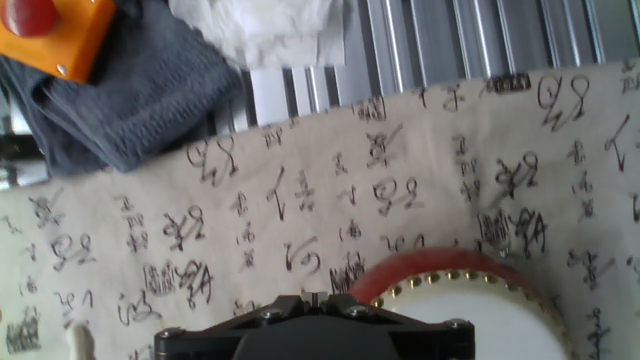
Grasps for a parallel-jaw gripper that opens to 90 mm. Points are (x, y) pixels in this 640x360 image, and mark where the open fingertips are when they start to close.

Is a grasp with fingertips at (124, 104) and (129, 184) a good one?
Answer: Yes

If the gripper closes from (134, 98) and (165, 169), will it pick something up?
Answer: Yes

